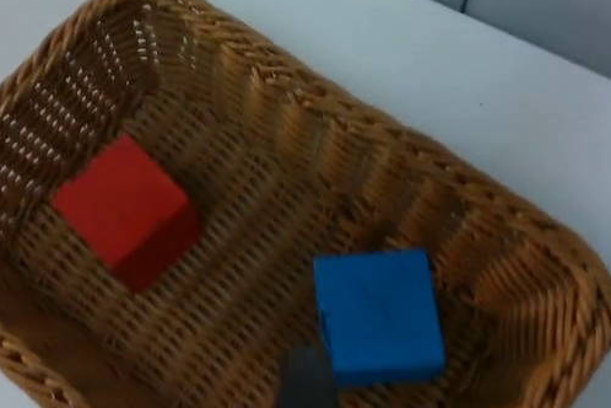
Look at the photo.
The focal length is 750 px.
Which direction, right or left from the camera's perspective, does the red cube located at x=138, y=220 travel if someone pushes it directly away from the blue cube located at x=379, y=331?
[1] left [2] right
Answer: 1
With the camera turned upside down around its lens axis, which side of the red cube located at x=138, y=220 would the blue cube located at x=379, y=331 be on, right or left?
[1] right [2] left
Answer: 2
